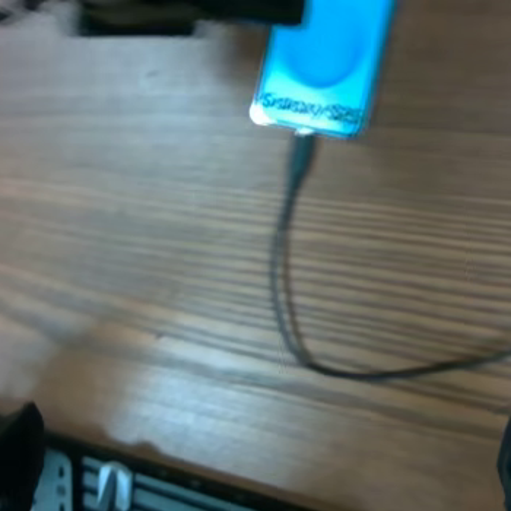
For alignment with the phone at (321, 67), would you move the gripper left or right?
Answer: right
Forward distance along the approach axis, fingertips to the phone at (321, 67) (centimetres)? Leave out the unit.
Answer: 23.7
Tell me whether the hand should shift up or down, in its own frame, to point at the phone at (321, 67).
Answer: up
